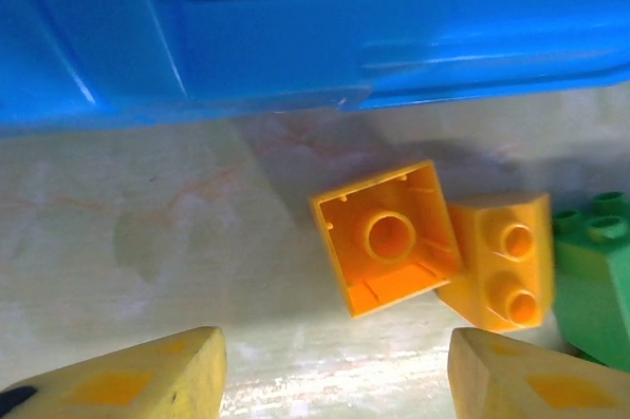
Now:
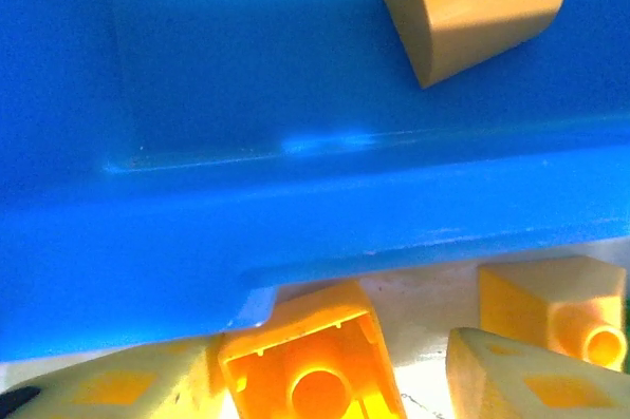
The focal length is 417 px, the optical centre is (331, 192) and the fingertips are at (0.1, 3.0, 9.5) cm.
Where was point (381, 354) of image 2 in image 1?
[438, 199]
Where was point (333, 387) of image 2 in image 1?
[398, 232]
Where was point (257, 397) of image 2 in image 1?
[340, 238]
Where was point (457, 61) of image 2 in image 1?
out of view
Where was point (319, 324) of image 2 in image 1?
[389, 175]
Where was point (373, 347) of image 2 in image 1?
[432, 196]
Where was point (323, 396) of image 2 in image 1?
[390, 240]
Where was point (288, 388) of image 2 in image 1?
[365, 230]
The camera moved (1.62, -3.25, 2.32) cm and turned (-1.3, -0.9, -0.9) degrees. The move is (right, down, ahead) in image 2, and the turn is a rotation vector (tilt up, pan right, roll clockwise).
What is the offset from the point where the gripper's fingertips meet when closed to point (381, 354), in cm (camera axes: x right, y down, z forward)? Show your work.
Match in image 1: (438, 199)
Lens distortion: small
Corrected for the turn = (438, 199) rotated by (1.3, 0.9, 0.9) degrees = (445, 191)
Disparity in y = 191 - 354 = -163 px
Pixels from centre = 191 - 192 = -1 px
Depth = (focal length * move down - pixels from centre * move ahead) / disparity = (417 * (-3.25) - (-1) * 2.32) / (-163) = (-1355.25 - (-2.32)) / (-163) = -1352.93 / (-163) = 8.3 cm
Right of the camera = (x - centre x) * depth / focal length = (381 - 331) * 8.3 / 417 = 1.0 cm
Down from the camera = (y - centre y) * depth / focal length = (354 - 192) * 8.3 / 417 = 3.2 cm
From the fingertips = (right, down, depth) - fingertips = (1.0, 3.2, 8.3) - (0.1, 3.0, 9.5) = (0.9, 0.2, -1.2) cm
Between the fingers? yes
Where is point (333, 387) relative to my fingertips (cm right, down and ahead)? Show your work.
Match in image 1: (398, 232)
Lens distortion: small
Corrected for the turn = (398, 232) rotated by (1.3, 0.9, 0.9) degrees = (404, 224)
Disparity in y = 224 - 387 = -163 px
Pixels from centre = 224 - 192 = 32 px
Depth = (focal length * move down - pixels from centre * move ahead) / disparity = (417 * (-3.25) - 32 * 2.32) / (-163) = (-1355.25 - 74.24) / (-163) = -1429.49 / (-163) = 8.8 cm
Right of the camera = (x - centre x) * depth / focal length = (333 - 331) * 8.8 / 417 = 0.0 cm
Down from the camera = (y - centre y) * depth / focal length = (387 - 192) * 8.8 / 417 = 4.1 cm
From the fingertips = (right, down, depth) - fingertips = (0.0, 4.1, 8.8) - (0.1, 3.0, 9.5) = (-0.1, 1.1, -0.7) cm
Between the fingers? yes
